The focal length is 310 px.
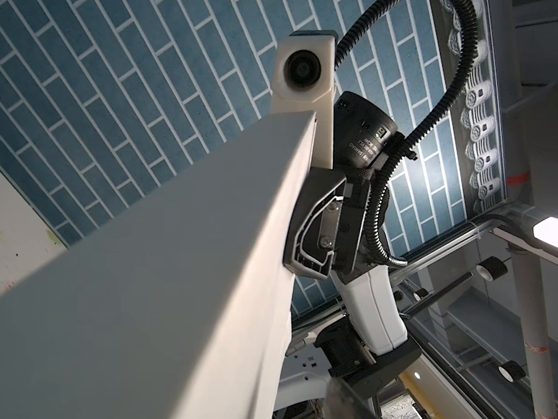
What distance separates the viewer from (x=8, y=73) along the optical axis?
0.461 m

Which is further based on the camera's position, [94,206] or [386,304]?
[94,206]

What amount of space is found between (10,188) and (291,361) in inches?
21.76

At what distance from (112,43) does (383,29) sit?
0.515 m

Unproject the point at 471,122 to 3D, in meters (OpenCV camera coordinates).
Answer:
(0.408, -0.177, 0.796)

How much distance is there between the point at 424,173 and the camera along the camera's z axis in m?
0.811

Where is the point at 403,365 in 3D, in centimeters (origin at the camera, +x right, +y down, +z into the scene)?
(16.6, 20.5, 47.4)

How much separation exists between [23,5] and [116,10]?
155mm

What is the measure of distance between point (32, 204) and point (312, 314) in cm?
71.5

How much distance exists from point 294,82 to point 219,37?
43.9 cm

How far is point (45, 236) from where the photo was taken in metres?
0.479

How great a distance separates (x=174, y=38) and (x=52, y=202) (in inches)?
15.42

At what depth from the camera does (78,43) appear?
1.590 feet

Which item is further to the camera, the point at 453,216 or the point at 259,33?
the point at 453,216

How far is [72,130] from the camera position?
0.524 meters

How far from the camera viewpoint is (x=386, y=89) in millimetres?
702

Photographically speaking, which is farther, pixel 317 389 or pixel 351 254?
pixel 317 389

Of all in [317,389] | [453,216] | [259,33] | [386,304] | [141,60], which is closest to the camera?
[386,304]

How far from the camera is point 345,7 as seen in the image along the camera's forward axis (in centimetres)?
62.2

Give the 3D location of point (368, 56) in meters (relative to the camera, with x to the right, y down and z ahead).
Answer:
(0.166, -0.281, 0.668)

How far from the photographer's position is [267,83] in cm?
61.7

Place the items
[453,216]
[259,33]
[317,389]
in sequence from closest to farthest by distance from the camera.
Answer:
1. [317,389]
2. [259,33]
3. [453,216]

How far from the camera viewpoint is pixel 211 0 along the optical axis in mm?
535
